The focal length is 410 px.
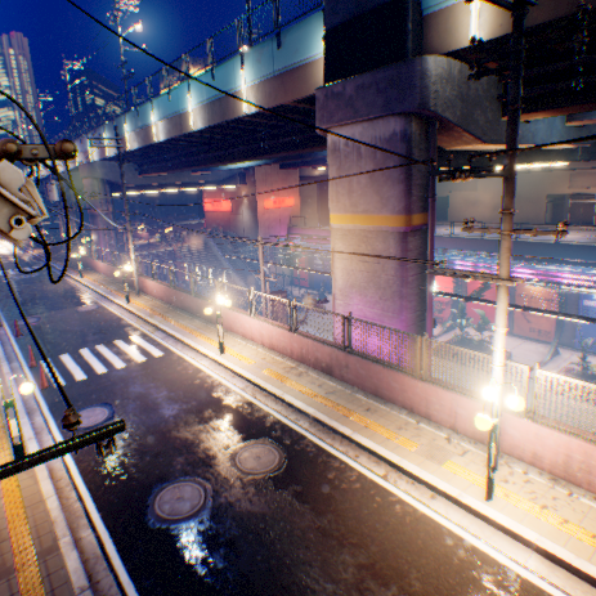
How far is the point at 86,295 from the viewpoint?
26.5 m

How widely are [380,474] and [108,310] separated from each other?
1855 centimetres

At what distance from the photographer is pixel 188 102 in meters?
21.1

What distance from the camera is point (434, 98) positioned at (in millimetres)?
11165

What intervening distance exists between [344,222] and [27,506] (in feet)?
37.5

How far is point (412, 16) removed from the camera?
36.0 ft

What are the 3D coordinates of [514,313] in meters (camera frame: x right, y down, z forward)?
(15.77, 1.03, 32.17)

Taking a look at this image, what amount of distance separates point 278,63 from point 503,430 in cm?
1436

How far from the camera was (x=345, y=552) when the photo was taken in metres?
7.66

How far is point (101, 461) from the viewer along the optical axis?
10.1 meters

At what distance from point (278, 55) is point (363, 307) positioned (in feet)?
33.4

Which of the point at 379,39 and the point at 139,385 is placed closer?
the point at 379,39

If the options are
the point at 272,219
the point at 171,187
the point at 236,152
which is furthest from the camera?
the point at 272,219

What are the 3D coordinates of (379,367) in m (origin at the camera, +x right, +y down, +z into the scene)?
(2.23, 1.93, 12.06)

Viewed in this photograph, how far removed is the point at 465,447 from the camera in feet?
33.3

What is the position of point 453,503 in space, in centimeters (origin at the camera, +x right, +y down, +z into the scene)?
(303, 405, 874)

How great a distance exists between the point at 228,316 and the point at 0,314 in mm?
15282

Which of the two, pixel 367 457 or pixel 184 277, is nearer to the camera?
pixel 367 457

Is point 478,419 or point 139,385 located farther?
point 139,385

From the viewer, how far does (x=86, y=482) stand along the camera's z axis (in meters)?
9.37

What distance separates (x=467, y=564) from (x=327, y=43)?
1377 cm

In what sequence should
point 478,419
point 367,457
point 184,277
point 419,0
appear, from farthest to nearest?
point 184,277
point 419,0
point 367,457
point 478,419

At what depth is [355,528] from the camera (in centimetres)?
818
